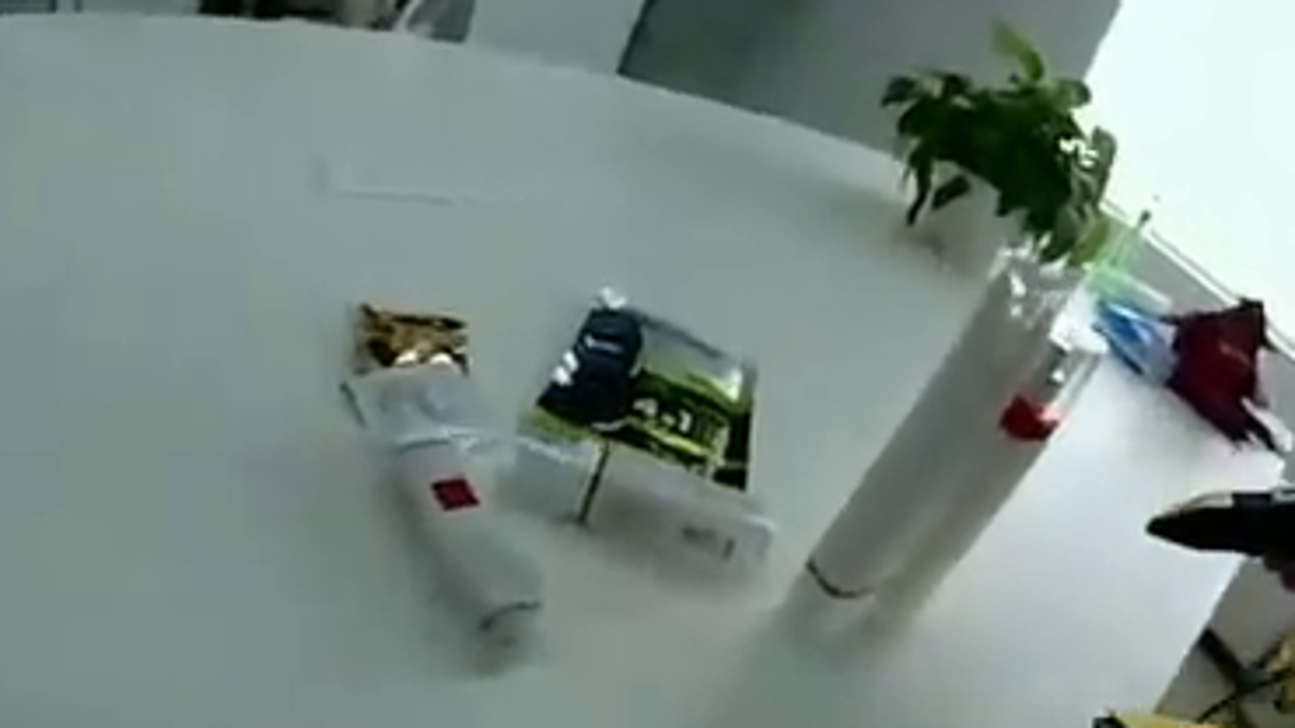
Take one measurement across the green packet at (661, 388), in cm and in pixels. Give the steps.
True size ≈ 11.8 cm
Endpoints: (562, 360), (750, 413)
Size in the image = sqrt((750 - 562)^2 + (413 - 360)^2) = 195 px
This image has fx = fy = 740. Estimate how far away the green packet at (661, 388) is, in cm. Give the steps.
Distance = focal length * true size / size in the image = 740 * 11.8 / 195 = 44.8 cm
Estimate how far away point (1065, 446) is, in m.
0.634
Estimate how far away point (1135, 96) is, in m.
2.056
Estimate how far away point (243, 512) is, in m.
0.252
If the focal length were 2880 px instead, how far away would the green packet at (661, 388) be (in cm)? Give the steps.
Distance = focal length * true size / size in the image = 2880 * 11.8 / 195 = 174.3 cm
